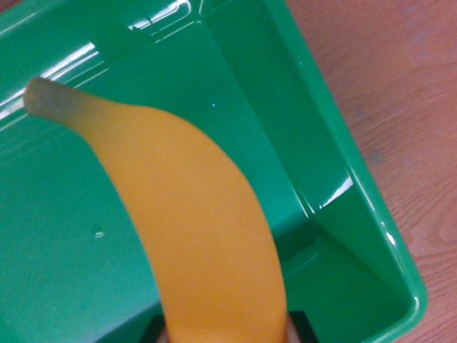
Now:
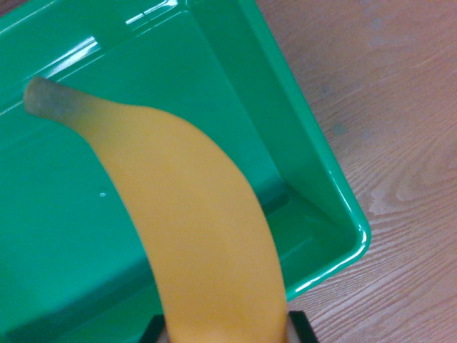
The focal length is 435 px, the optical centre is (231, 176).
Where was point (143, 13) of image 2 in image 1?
[150, 21]
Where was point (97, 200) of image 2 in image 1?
[93, 241]
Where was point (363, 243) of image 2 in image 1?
[416, 309]
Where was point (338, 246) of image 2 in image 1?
[384, 310]
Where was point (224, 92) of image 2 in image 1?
[243, 116]
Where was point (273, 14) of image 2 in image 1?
[301, 25]
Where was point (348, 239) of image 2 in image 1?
[398, 304]
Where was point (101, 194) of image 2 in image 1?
[97, 234]
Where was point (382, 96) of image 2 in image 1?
[426, 120]
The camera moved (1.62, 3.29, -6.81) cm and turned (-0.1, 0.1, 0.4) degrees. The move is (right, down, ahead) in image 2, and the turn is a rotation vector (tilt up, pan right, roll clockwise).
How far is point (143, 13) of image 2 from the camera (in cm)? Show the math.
In image 1: (150, 21)
Lens distortion: small
With the camera's turn undone = (150, 21) rotated by (0.1, -0.1, -0.4) degrees = (148, 21)
Parallax in y = 21 - 13 = 8 px, too small to triangulate
Depth by eye ≈ 41.6 cm
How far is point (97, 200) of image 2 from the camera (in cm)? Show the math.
In image 1: (93, 241)
Lens distortion: small
With the camera's turn undone = (93, 241) rotated by (0.1, -0.1, -0.4) degrees = (93, 241)
Parallax in y = 241 - 200 = 41 px
Pixels from centre = 241 - 176 = 65 px
Depth = (focal length * move down - pixels from centre * move ahead) / parallax = (435 * 3.29 - 65 * (-6.81)) / 41 = (1431.15 - (-442.65)) / 41 = 1873.8 / 41 = 45.7 cm
